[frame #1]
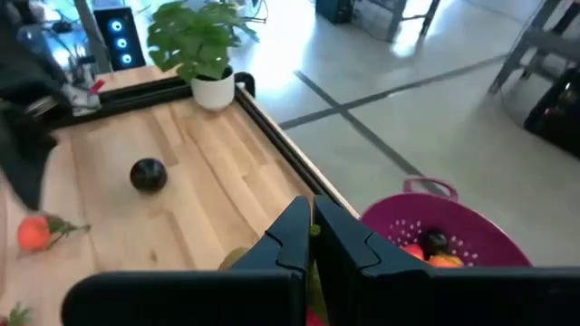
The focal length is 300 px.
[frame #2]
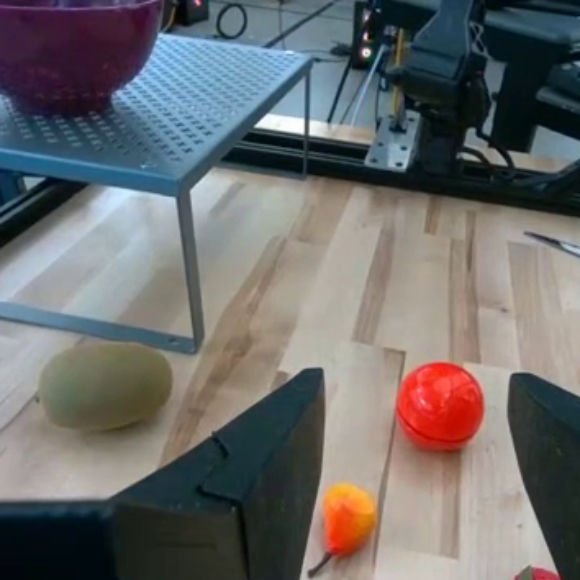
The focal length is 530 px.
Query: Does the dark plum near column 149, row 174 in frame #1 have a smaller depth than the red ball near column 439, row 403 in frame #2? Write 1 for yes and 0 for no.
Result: 0
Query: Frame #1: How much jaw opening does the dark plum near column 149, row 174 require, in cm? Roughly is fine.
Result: 6 centimeters.
